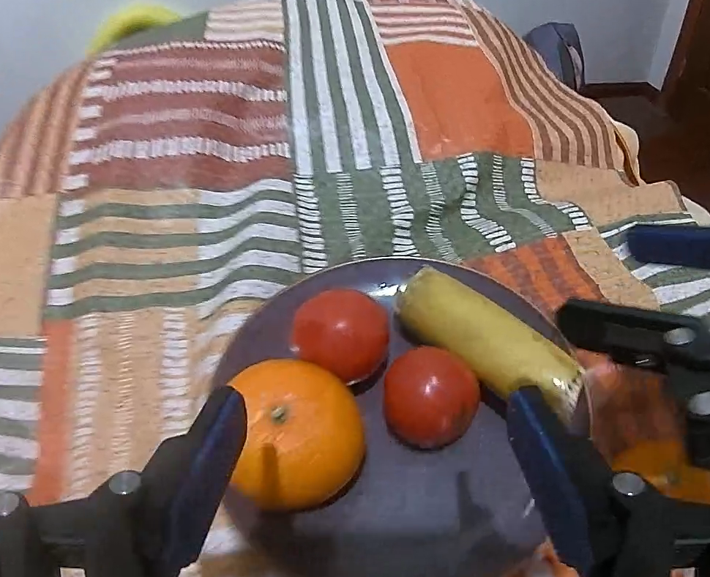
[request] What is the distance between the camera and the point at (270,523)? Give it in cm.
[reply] Roughly 18.3 centimeters
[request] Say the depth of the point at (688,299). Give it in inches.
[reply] Roughly 9.9 inches
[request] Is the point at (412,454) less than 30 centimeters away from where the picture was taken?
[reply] Yes
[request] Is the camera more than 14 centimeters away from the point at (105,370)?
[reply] Yes
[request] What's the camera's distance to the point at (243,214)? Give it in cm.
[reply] Roughly 31.5 centimeters
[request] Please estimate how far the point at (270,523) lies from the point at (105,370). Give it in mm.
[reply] Roughly 141 millimeters
